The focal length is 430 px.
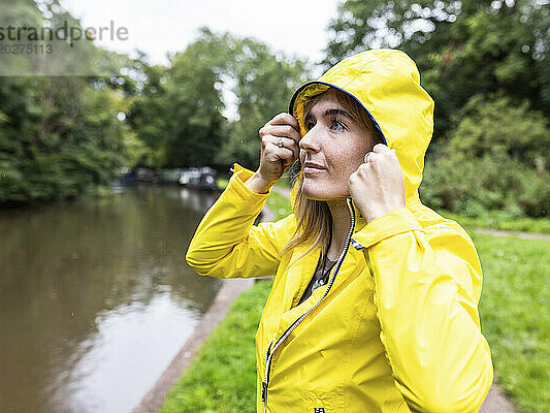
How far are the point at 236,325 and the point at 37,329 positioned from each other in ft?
7.88

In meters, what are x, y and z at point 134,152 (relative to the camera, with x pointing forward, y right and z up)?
(30.46, -9.87, 3.81)

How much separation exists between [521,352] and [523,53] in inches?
700

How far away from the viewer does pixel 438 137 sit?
2038 cm

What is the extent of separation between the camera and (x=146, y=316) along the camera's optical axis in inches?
222

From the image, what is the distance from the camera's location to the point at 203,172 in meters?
31.2

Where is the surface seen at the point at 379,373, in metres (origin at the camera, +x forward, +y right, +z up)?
(1.19, 0.29, -0.47)

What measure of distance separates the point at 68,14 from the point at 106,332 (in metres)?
21.6

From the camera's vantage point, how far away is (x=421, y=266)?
99 centimetres

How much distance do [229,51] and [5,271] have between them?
27.9 m

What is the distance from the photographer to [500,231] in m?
9.97

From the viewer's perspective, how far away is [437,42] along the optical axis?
21494 mm

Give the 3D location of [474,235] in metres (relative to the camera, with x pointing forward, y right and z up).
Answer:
(8.95, 4.22, -0.62)

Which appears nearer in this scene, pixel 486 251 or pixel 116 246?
pixel 486 251

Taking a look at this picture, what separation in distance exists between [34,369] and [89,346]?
23.0 inches

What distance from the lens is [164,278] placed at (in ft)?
24.2

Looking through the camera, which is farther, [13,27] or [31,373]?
[13,27]

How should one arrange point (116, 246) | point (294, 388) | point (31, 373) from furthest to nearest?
point (116, 246), point (31, 373), point (294, 388)

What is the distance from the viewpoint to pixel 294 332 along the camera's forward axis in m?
1.26

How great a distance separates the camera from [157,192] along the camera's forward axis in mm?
29445

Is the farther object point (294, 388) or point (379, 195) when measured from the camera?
point (294, 388)

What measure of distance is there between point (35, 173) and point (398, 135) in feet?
75.8

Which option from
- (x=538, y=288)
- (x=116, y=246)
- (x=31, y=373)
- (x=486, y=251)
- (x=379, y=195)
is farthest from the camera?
(x=116, y=246)
